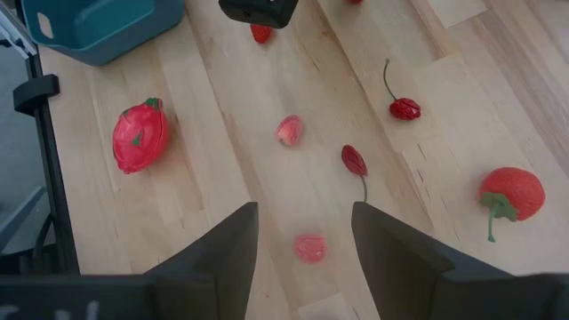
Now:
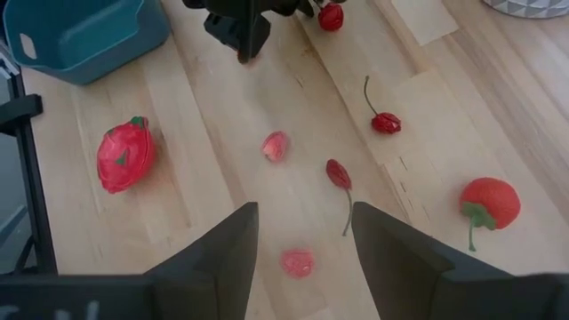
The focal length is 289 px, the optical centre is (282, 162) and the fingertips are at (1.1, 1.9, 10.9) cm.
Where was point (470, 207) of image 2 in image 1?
[491, 197]
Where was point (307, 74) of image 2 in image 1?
[324, 56]
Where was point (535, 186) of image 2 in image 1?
[561, 177]
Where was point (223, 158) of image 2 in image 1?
[237, 142]
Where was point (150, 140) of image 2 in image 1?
[165, 122]
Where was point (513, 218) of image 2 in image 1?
[536, 209]
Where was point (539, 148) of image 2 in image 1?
[567, 138]
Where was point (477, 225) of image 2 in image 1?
[497, 216]
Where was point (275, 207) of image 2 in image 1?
[288, 193]
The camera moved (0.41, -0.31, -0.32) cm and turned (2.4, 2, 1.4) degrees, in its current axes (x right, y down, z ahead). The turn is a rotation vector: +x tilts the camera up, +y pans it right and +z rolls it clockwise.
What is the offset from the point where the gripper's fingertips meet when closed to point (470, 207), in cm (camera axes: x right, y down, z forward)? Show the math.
In image 1: (491, 197)
Lens distortion: small
Without the rotation = (491, 197) rotated by (-2.4, -2, -1.4) degrees = (478, 203)
Disparity in x = 478 − 470 = 8 px, too small to triangulate
Depth by eye ≈ 22.1 cm
Right of the camera ≈ 14.6 cm
Down from the camera ≈ 3.5 cm
From the fingertips = (right, down, depth) − fingertips = (14.6, 3.5, 22.1) − (1.1, 1.9, 10.9) = (13.5, 1.6, 11.2) cm
Between the fingers? no
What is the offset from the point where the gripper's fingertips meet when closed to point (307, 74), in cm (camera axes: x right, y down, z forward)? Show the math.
In image 1: (324, 56)
Lens distortion: small
Without the rotation = (324, 56) rotated by (-2.4, -2, -1.4) degrees = (311, 69)
Disparity in y = 69 − 74 = -5 px, too small to triangulate
Depth by eye ≈ 29.7 cm
Right of the camera = (x − centre x) × depth ÷ focal length = (307 − 282) × 29.7 ÷ 289 = 2.6 cm
Down from the camera = (y − centre y) × depth ÷ focal length = (74 − 162) × 29.7 ÷ 289 = -9.0 cm
From the fingertips = (right, down, depth) − fingertips = (2.6, -9.0, 29.7) − (1.1, 1.9, 10.9) = (1.5, -10.9, 18.8) cm
Between the fingers? no
